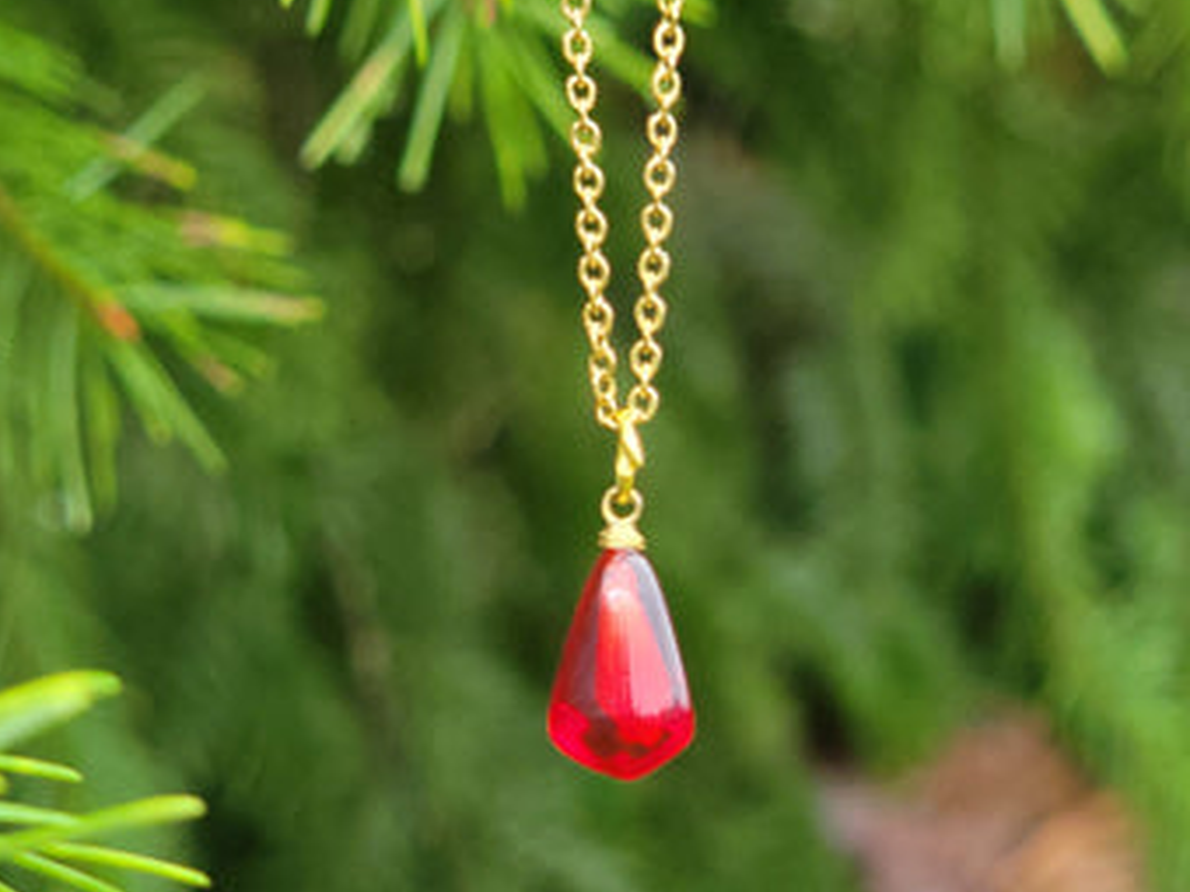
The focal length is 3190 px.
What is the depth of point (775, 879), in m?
0.302
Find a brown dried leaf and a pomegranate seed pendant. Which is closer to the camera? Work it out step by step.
Brown dried leaf: pixel (1002, 865), depth ≈ 38.3 cm
Pomegranate seed pendant: pixel (621, 666), depth ≈ 19.8 cm
Depths: 19.8 < 38.3
Answer: pomegranate seed pendant
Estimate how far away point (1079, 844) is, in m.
0.385
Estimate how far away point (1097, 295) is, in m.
0.322
